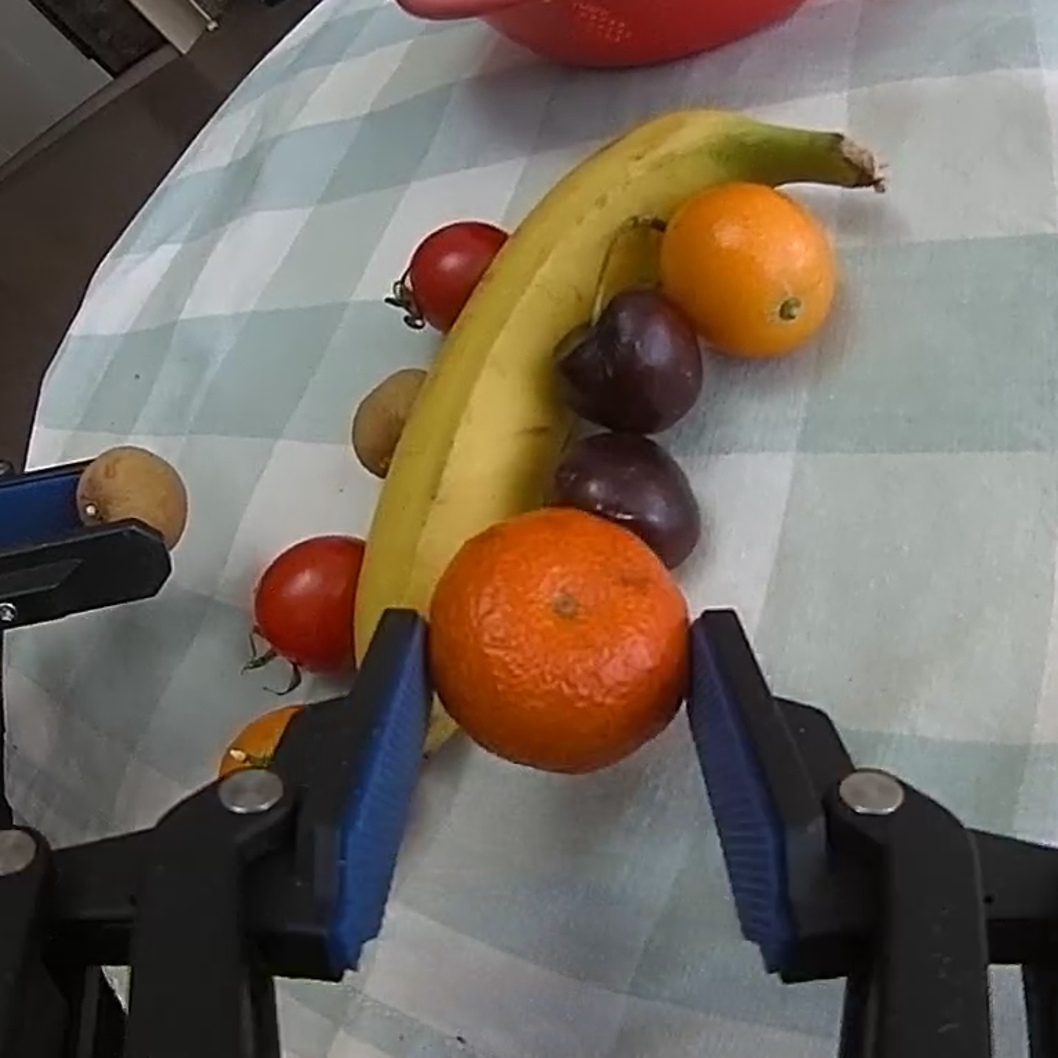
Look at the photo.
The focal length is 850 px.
Once the image is turned upside down by a half-turn rotation, is the brown round fruit near (126, 485) on the left or right of the banana near (486, 428)?
A. left
B. right
=> B
In a left-right flipped copy of this picture, which side would the small orange near (555, 616) be on relative to the brown round fruit near (126, 485), right or left?
A. left
B. right
=> A
Would the brown round fruit near (126, 485) need a longer hook than the small orange near (555, 616) to pull it in to the camera?
A. yes
B. no
=> A
A rope from the camera is just long enough to reach the brown round fruit near (126, 485). Would it reach the small orange near (555, 616) too?
A. no
B. yes
=> B
